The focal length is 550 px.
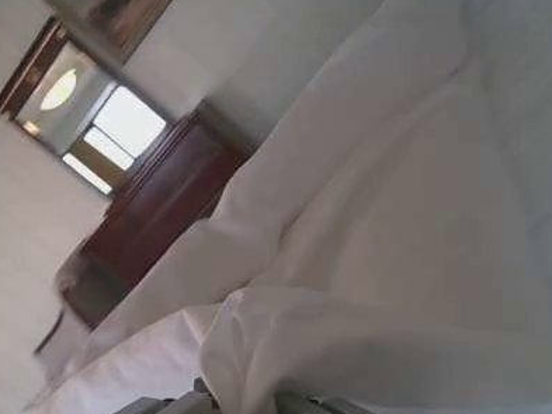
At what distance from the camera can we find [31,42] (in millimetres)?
3270

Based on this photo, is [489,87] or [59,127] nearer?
[489,87]

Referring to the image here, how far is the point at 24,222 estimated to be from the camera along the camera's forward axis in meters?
3.61

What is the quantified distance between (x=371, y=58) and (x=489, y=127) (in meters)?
0.20

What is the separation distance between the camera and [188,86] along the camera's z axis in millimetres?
3399

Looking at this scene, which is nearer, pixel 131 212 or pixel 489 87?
pixel 489 87

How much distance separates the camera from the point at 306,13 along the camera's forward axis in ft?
10.85

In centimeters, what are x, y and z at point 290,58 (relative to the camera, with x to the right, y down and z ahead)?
(7.3, -87.3, 337.8)

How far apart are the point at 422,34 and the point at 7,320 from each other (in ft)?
12.44

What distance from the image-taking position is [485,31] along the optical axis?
1161 mm

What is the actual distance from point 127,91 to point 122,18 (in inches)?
16.35

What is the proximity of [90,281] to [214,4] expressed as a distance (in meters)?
1.78

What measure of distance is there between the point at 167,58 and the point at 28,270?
177.3cm

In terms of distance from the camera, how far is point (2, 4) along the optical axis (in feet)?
10.48

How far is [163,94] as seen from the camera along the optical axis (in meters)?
3.40

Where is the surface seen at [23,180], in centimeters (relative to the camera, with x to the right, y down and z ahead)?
(-168.3, -18.5, 352.4)

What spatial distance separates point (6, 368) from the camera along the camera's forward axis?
395.2cm

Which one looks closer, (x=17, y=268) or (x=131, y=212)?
(x=131, y=212)

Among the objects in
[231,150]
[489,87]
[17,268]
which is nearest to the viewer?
[489,87]

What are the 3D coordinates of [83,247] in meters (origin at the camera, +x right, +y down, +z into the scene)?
(-1.176, 0.246, 3.254)

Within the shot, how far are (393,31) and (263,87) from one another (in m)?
2.54

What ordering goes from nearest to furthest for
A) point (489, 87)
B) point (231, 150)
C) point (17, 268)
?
1. point (489, 87)
2. point (231, 150)
3. point (17, 268)

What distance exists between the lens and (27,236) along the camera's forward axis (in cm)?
364.5
